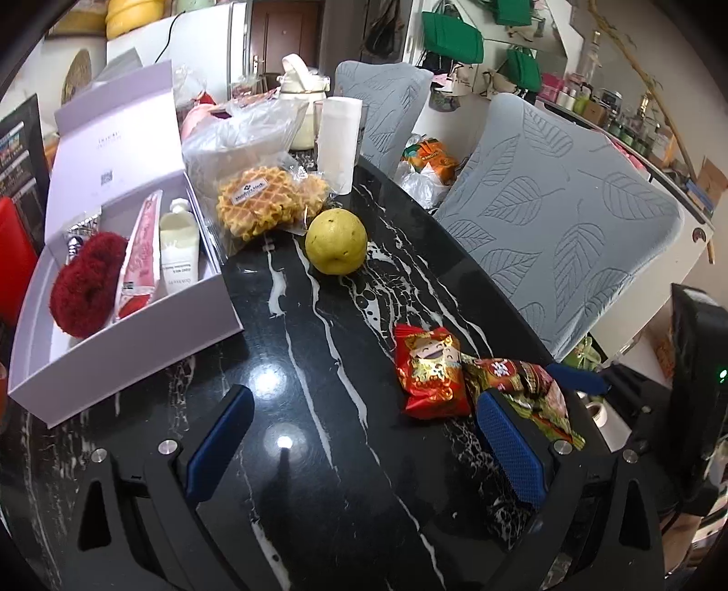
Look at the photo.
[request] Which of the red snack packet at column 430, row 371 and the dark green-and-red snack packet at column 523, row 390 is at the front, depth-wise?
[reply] the dark green-and-red snack packet
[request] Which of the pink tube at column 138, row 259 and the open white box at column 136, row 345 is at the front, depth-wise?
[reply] the open white box
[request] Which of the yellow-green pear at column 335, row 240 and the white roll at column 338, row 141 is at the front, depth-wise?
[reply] the yellow-green pear
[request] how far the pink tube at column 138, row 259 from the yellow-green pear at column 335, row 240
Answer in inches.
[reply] Around 7.0in.
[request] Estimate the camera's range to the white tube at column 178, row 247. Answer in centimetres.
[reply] It's 20.7cm away.
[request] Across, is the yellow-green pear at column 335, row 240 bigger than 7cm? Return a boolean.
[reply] false
